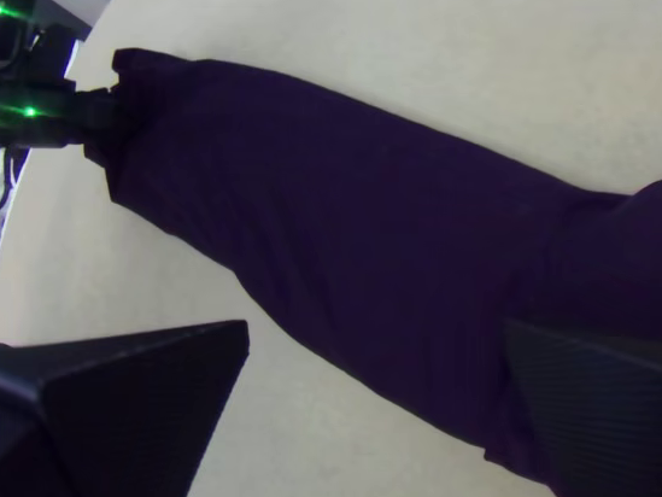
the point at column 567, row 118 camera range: 22.7 cm
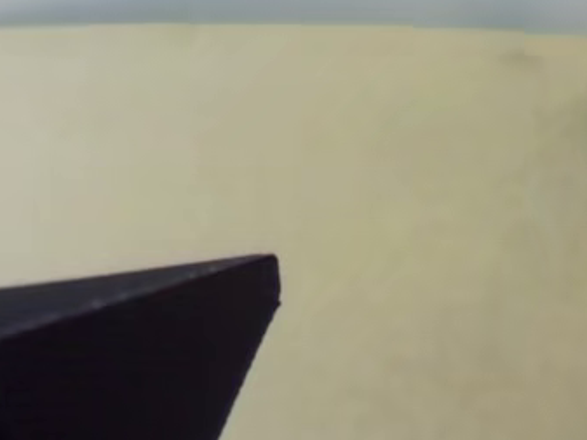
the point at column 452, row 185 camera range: 34.4 cm
